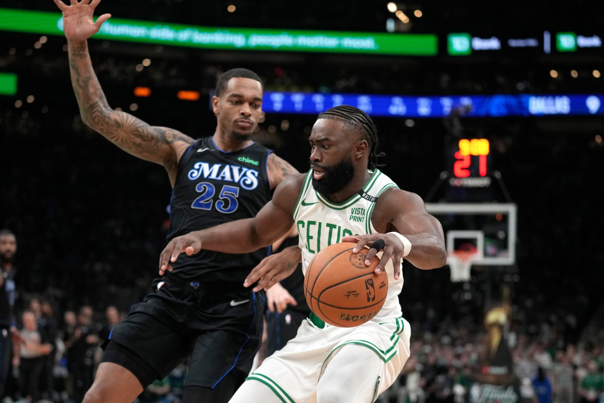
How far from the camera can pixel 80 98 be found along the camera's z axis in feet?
15.9

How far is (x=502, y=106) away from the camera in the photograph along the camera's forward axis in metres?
23.3

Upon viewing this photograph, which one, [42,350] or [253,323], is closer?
[253,323]

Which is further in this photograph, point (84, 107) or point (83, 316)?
point (83, 316)

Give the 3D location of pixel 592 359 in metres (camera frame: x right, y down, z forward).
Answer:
(6.37, 3.47, 16.50)

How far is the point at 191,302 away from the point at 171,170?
1.05m

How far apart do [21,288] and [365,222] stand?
17629 millimetres

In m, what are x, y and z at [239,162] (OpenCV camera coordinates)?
(-0.40, -0.25, 4.75)

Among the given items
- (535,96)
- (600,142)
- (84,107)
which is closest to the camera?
(84,107)

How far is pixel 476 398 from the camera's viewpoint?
14950 millimetres

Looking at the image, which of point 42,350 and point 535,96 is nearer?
point 42,350

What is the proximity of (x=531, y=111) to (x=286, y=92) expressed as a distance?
7642 mm

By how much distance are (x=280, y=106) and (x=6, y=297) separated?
16329 millimetres

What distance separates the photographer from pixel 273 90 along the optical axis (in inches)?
940

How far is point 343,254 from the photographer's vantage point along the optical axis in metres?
3.47

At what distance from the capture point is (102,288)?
65.5 feet

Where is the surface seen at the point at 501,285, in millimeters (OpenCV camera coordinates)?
(4372, 1848, 16496)

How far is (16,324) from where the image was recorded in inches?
596

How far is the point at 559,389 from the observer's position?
639 inches

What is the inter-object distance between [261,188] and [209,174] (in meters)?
0.34

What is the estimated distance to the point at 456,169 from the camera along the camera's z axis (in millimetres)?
14670

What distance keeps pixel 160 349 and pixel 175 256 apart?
754 millimetres

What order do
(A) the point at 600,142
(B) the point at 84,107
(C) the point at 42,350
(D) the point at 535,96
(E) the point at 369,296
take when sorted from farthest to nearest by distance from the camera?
(A) the point at 600,142
(D) the point at 535,96
(C) the point at 42,350
(B) the point at 84,107
(E) the point at 369,296
